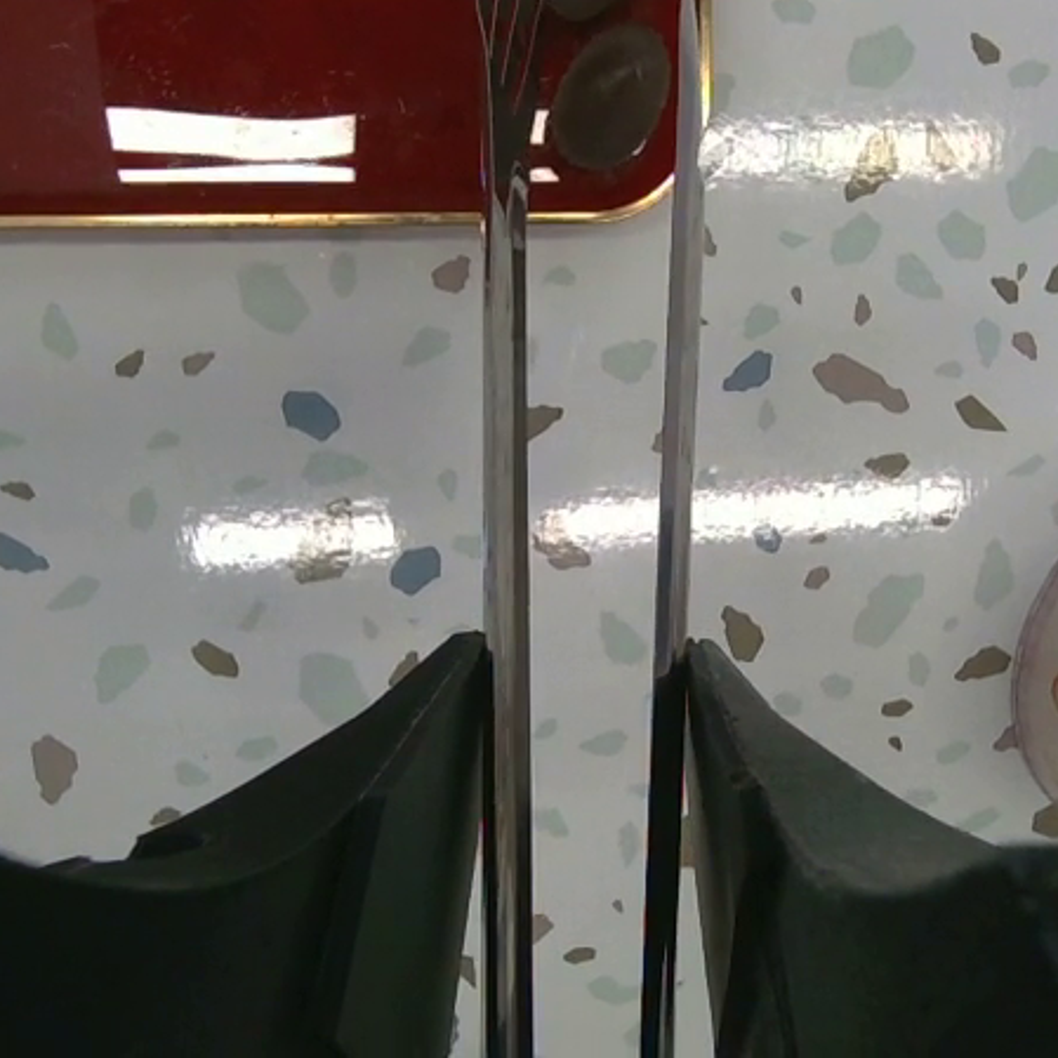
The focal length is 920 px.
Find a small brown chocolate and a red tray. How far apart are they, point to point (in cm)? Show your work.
Small brown chocolate: at (616, 86), depth: about 21.6 cm
Red tray: at (109, 90), depth: about 21.7 cm
Difference in the image plane: about 12.1 cm
Depth difference = 21.7 - 21.6 = 0.1 cm
Total distance = sqrt(difference in the image plane^2 + depth difference^2) = sqrt(12.1^2 + 0.1^2) = 12.1 cm
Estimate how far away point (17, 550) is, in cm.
24.1
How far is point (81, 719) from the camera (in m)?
0.254
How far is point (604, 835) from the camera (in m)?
0.288
